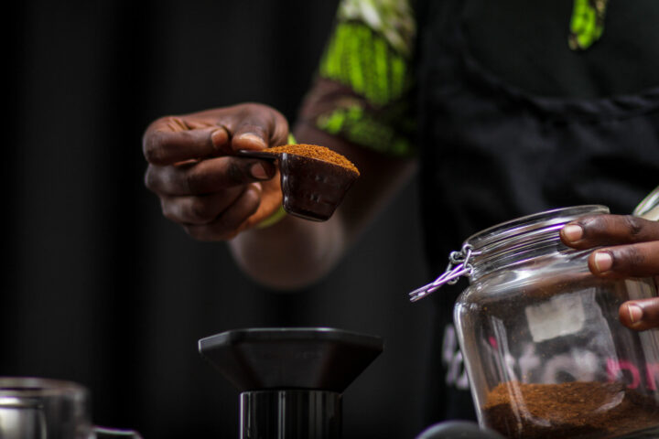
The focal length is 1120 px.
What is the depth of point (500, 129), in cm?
92.4
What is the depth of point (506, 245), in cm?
63.8
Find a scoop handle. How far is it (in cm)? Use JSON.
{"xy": [256, 155], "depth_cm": 68.2}
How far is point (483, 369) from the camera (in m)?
0.643
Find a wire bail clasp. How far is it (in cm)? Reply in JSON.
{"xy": [448, 273], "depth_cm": 66.4}
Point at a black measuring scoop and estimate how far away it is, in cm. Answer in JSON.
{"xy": [308, 183], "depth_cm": 65.6}
